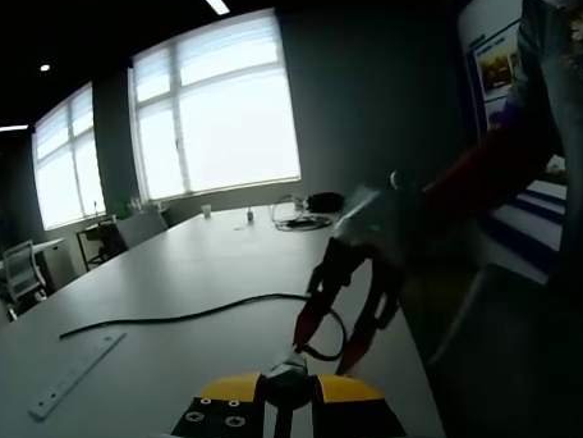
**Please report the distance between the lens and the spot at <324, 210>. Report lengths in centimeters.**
Its depth is about 153.7 centimeters.

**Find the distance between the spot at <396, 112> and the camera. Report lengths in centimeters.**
I'd say 215.1 centimeters.

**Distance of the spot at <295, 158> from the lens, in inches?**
Looks like 98.0 inches.

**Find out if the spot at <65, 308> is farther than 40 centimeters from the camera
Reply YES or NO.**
YES.

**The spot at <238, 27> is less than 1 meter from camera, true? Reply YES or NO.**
NO.

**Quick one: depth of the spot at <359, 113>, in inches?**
Estimated at 87.6 inches.

